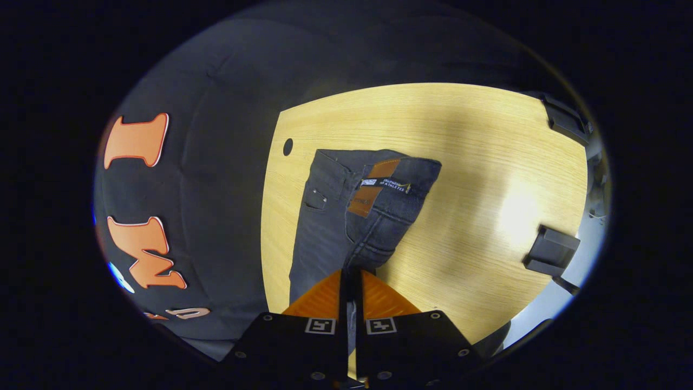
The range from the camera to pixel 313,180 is 0.339 m.
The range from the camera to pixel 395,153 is 0.224 m.
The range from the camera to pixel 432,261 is 0.189 m.
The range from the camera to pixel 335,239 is 0.304 m.
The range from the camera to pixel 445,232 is 0.181 m.
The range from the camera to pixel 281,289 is 0.526 m.
